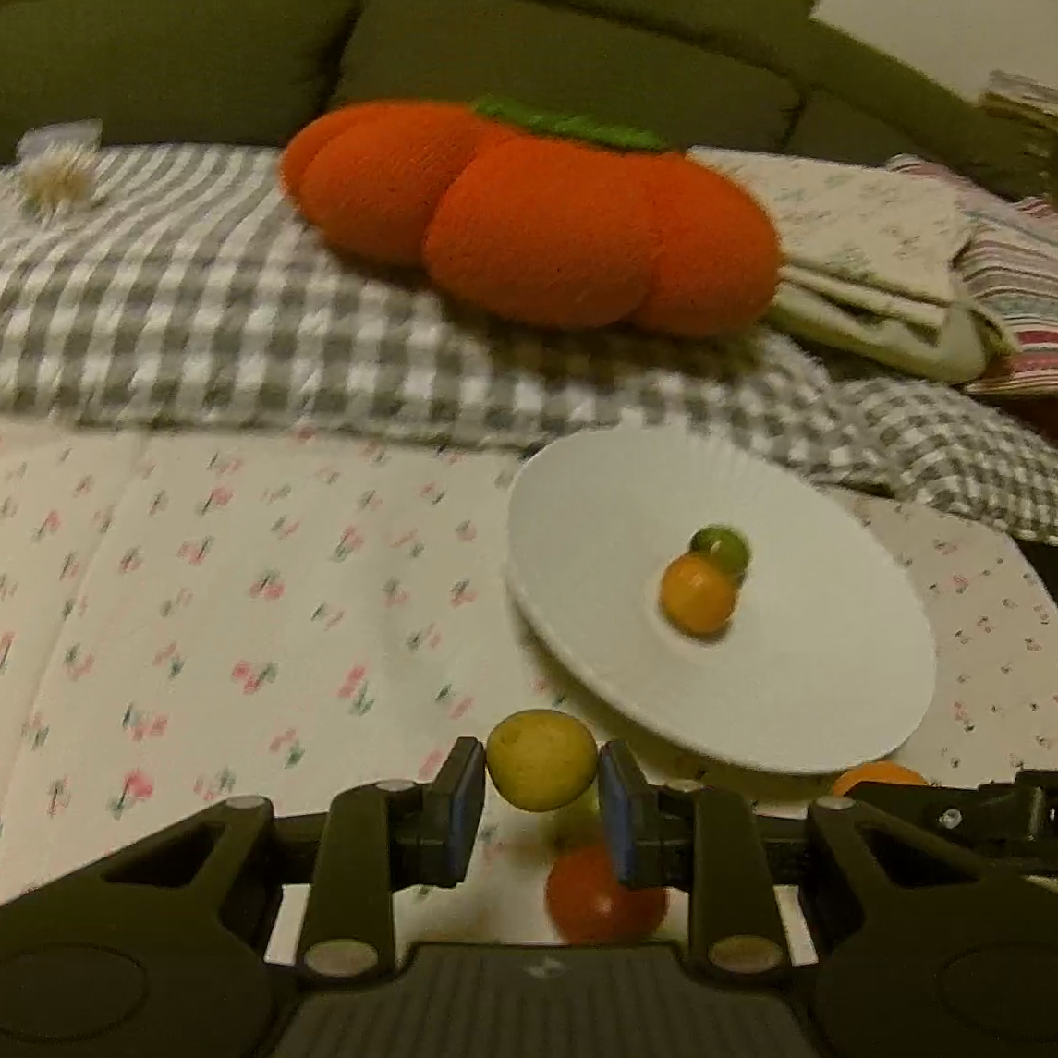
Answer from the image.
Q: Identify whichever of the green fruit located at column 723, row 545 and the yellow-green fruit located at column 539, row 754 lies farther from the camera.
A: The green fruit.
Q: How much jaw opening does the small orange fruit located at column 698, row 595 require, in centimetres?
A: 3.7 centimetres.
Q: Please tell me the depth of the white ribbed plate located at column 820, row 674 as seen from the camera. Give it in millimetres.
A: 300 millimetres.
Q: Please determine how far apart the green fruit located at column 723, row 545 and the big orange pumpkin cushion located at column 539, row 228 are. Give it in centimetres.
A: 19.1 centimetres.
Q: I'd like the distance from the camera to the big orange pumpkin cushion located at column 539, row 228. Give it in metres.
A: 0.328 metres.
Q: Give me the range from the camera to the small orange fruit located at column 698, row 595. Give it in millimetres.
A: 297 millimetres.
